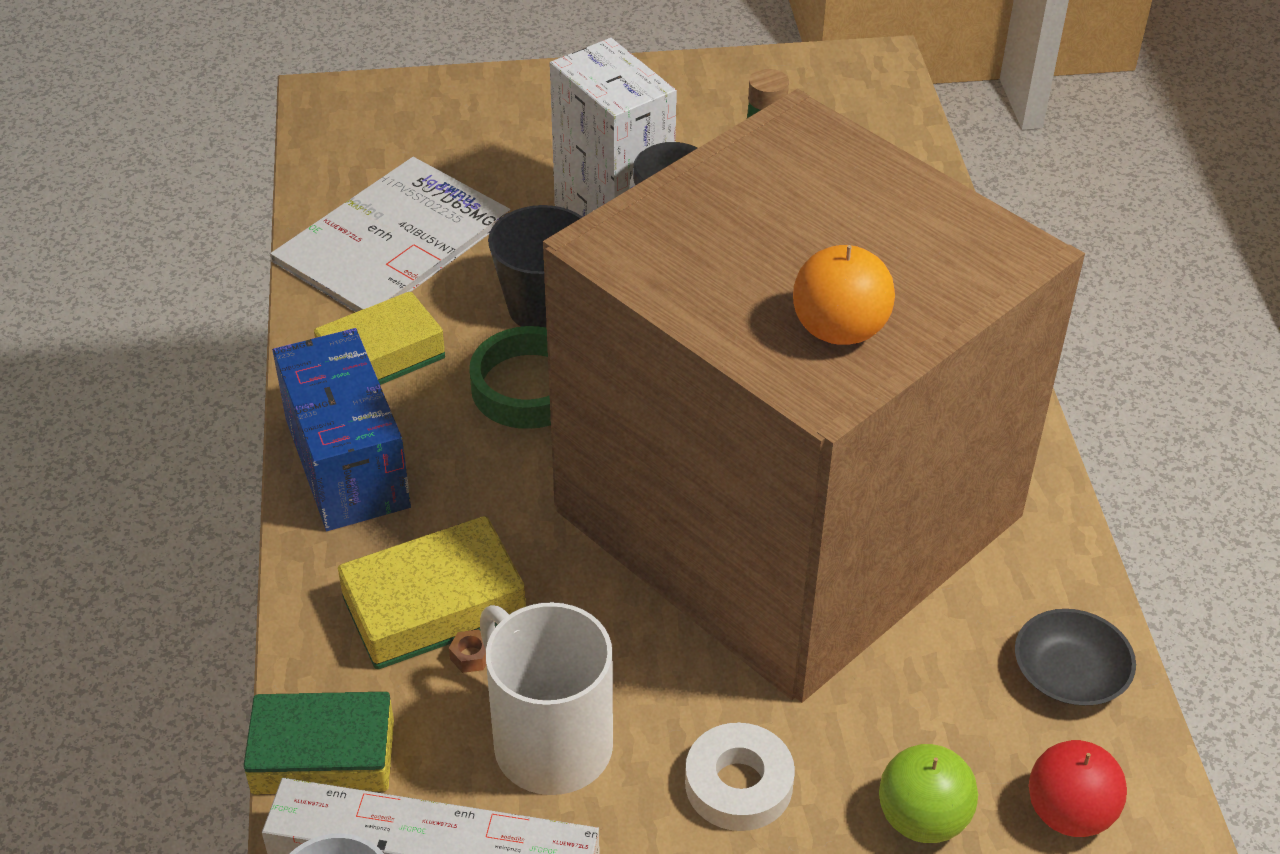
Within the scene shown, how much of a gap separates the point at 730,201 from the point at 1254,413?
144.5 cm

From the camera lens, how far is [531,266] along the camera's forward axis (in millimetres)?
1520

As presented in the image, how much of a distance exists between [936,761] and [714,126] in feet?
2.505

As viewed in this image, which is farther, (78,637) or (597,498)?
(78,637)

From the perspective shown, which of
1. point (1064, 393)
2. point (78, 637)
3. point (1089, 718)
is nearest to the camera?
point (1089, 718)

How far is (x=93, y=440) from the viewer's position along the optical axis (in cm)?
237.6

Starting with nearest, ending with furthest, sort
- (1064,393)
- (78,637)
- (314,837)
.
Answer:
(314,837) → (78,637) → (1064,393)

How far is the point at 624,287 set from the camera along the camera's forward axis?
1.145 metres

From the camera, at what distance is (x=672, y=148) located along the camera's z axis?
145.5 centimetres

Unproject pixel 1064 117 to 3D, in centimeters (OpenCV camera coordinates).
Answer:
(68.3, -49.8, 288.7)

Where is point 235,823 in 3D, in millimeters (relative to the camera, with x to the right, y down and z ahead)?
(-444, 436, 1972)

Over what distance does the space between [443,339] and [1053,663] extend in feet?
1.792

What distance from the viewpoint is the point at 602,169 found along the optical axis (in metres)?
1.491

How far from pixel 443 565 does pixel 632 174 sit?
400 millimetres

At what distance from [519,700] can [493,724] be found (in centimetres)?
6.5

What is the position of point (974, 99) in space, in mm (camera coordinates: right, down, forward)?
(544, -533, 2920)

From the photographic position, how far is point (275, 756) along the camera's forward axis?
116.4 cm

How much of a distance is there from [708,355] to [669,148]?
398 mm

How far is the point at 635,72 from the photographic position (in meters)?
1.477

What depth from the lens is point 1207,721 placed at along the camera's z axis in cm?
207.3

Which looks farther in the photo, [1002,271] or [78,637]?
[78,637]

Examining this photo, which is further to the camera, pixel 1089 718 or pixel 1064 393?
pixel 1064 393

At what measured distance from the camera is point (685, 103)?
5.643 ft
